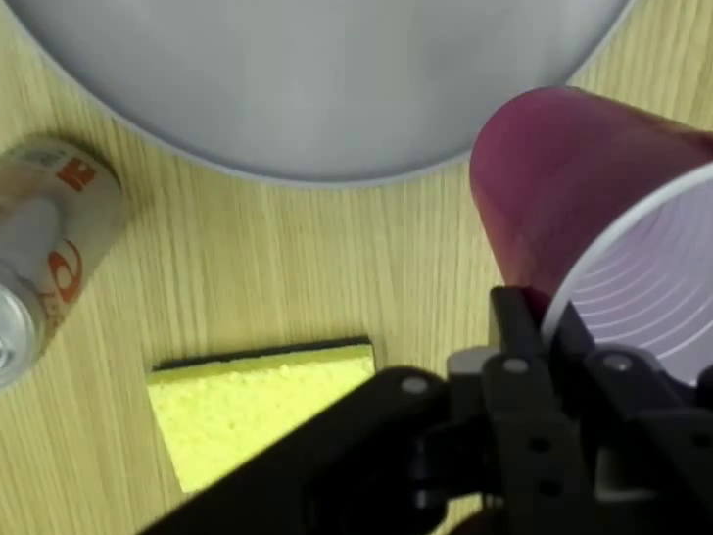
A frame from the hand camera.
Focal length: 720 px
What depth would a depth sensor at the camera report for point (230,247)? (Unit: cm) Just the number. 33.8
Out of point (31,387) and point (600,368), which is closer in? point (600,368)
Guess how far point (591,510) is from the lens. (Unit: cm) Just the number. 8.5
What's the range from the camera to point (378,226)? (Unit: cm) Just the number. 33.3
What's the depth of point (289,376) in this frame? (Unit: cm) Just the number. 35.1
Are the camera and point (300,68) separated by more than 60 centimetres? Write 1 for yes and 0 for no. 0
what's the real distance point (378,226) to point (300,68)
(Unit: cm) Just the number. 8.0
